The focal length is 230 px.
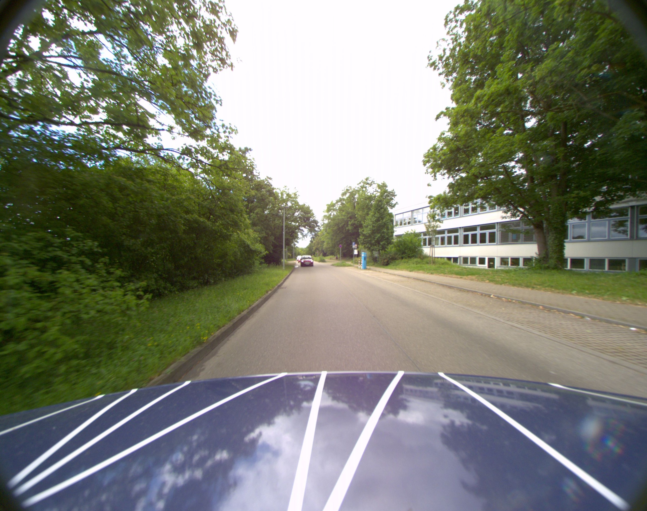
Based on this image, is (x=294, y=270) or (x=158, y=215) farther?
(x=294, y=270)

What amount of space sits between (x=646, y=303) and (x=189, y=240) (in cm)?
1375

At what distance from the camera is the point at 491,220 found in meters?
26.4

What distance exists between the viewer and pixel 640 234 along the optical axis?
16983mm

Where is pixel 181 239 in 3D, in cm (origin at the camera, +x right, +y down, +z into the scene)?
(-474, -62, 752)

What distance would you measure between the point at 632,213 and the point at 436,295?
20.8 m

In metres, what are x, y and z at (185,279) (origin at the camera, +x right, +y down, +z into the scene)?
(-5.53, 0.85, 9.01)

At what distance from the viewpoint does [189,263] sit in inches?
340

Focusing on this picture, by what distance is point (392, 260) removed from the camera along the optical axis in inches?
996

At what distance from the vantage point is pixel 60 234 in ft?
13.9

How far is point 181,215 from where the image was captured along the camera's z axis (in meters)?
8.21

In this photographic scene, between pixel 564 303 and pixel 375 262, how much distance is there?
74.3ft

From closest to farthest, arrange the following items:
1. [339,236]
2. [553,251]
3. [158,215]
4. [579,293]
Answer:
1. [158,215]
2. [579,293]
3. [553,251]
4. [339,236]

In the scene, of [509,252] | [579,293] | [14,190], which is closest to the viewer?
[14,190]

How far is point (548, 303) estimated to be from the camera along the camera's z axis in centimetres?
681

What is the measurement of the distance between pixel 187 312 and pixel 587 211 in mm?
24395

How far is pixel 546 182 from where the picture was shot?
13.6 m

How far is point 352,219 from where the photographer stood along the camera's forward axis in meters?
53.9

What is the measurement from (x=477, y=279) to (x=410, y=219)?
95.0 ft

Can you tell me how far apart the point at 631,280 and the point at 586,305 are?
19.0 ft

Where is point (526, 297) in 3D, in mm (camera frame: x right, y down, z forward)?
(6803, 1333, 7656)

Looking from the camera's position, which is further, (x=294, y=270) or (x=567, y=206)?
(x=294, y=270)

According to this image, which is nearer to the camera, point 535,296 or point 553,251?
point 535,296
